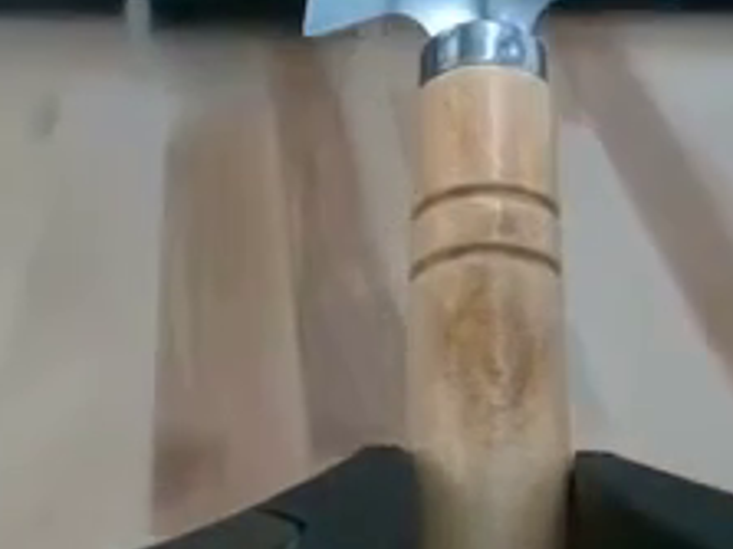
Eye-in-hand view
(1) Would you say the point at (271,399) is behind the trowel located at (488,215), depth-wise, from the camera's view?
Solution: Yes
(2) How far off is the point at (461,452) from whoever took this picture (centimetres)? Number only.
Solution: 10.1
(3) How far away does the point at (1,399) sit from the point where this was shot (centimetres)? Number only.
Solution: 30.8
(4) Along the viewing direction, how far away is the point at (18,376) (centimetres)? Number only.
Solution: 31.6
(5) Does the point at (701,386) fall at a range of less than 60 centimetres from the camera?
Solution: Yes
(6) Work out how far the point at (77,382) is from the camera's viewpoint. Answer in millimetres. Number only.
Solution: 315
